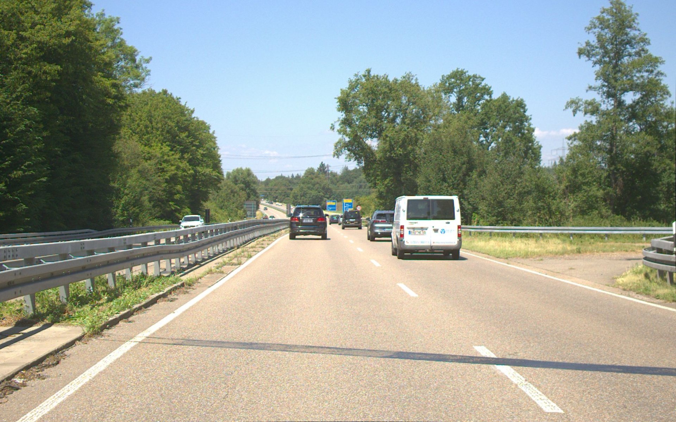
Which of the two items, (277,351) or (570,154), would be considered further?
(570,154)

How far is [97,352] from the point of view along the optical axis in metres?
12.3

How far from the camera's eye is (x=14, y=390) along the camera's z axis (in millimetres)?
9578

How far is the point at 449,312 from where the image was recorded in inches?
702

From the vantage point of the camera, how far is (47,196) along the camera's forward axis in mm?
62598

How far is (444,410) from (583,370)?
8.81 feet

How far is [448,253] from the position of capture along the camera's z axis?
36.3m

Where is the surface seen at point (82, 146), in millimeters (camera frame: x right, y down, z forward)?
(-15678, -3725, 74702)

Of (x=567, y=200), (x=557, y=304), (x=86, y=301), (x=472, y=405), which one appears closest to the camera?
(x=472, y=405)

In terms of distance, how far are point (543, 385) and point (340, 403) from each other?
1981 mm

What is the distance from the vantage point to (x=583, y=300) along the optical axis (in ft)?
68.8

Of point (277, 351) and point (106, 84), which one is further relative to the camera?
point (106, 84)

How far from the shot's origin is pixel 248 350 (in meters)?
12.5

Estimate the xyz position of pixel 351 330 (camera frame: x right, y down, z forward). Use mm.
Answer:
(193, 1513, 14833)

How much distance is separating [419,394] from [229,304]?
31.8 ft

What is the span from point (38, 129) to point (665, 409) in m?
56.9

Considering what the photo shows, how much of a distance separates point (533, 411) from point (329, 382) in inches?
82.5

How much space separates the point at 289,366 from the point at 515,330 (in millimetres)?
4479

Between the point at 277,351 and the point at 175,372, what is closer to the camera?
the point at 175,372

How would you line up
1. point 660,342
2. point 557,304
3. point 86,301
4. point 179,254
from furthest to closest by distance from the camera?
point 179,254 → point 557,304 → point 86,301 → point 660,342

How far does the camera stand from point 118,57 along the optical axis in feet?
256

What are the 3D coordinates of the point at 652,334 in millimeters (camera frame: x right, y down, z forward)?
(3857, 1544, 14665)

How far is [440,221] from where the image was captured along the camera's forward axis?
35.8m
